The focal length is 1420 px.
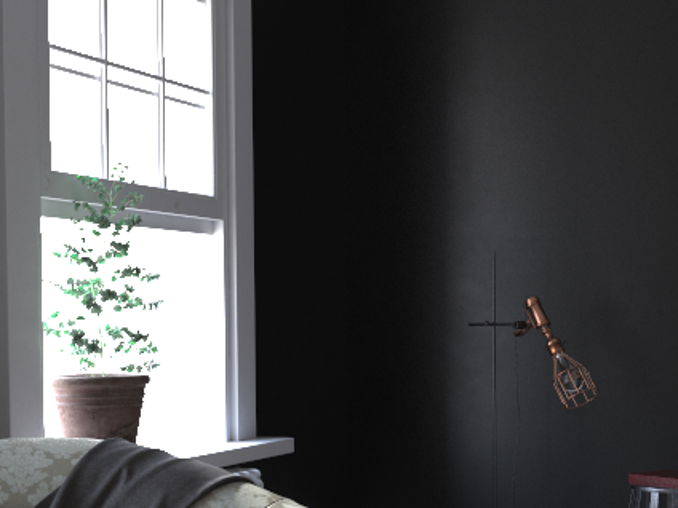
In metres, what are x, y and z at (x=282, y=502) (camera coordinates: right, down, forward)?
(-0.15, 0.65, 3.68)

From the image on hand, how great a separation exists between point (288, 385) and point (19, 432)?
7.98 feet

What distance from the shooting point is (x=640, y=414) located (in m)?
7.18

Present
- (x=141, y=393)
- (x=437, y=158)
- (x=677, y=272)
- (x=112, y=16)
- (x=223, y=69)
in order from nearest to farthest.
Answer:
1. (x=141, y=393)
2. (x=112, y=16)
3. (x=223, y=69)
4. (x=677, y=272)
5. (x=437, y=158)

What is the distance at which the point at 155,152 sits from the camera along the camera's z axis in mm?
5872

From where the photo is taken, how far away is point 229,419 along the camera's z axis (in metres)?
6.32

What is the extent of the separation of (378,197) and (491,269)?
76 cm

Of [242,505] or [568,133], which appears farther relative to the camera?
[568,133]

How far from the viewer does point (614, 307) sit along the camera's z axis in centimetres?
726

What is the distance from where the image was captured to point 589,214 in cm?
733

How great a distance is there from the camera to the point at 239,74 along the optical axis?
6.46m

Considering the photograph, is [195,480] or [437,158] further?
[437,158]

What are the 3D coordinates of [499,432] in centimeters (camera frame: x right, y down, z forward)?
(85, 95, 747)

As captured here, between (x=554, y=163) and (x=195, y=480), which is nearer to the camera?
(x=195, y=480)

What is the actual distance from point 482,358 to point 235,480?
390 cm

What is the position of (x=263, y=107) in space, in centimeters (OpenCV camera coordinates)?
(-37, -71, 698)

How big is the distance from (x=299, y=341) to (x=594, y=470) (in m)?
1.66

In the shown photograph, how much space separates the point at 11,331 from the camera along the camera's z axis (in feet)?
15.9

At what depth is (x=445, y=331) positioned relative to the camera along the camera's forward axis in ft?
25.0

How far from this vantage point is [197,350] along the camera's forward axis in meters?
6.46

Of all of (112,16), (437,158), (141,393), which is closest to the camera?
(141,393)

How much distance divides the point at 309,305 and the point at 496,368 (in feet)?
3.44

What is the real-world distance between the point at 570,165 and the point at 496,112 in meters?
0.50
